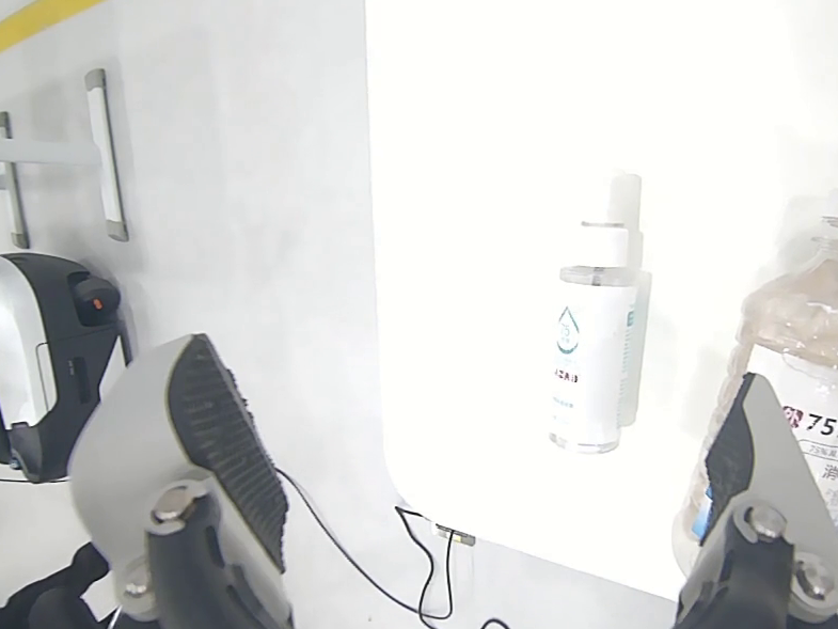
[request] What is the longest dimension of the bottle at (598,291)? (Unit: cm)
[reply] Approximately 13.8 centimeters
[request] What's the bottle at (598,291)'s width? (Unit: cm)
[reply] Approximately 3.8 centimeters
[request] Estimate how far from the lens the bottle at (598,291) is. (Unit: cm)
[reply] Approximately 24.6 centimeters
